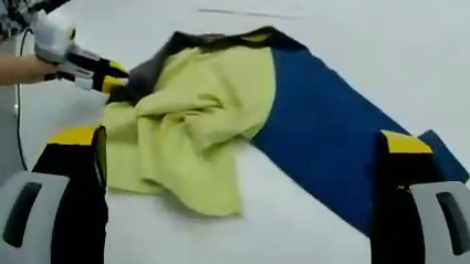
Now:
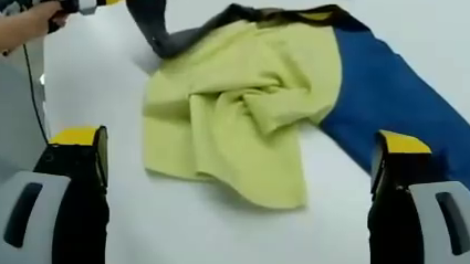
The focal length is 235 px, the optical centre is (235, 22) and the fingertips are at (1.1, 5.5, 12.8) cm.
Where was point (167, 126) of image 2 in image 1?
[120, 146]
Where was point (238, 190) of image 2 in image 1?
[183, 201]
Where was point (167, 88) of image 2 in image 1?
[119, 112]
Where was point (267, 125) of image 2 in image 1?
[201, 143]
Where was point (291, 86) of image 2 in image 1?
[227, 106]
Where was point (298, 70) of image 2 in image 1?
[233, 91]
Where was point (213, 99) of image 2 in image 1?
[158, 121]
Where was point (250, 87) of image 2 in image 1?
[190, 109]
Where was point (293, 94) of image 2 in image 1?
[228, 114]
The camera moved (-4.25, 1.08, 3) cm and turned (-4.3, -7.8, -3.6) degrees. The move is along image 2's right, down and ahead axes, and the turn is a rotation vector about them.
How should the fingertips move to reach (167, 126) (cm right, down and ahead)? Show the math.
In image 1: (120, 146)
Lens distortion: too large to triangulate
Estimated depth: about 26.9 cm
Right of the camera: about -8.5 cm
Down from the camera: about 13.1 cm
Offset = (right, down, depth) - fingertips = (-8.5, 13.1, 26.9) - (1.1, 5.5, 12.8) = (-9.6, 7.6, 14.1) cm
Would the fingertips close on that exact spot? no
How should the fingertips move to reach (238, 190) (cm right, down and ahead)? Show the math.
In image 1: (183, 201)
Lens distortion: too large to triangulate
Estimated depth: about 16.9 cm
Right of the camera: about 0.3 cm
Down from the camera: about 14.8 cm
Offset = (right, down, depth) - fingertips = (0.3, 14.8, 16.9) - (1.1, 5.5, 12.8) = (-0.8, 9.3, 4.1) cm
Would the fingertips close on that exact spot? no
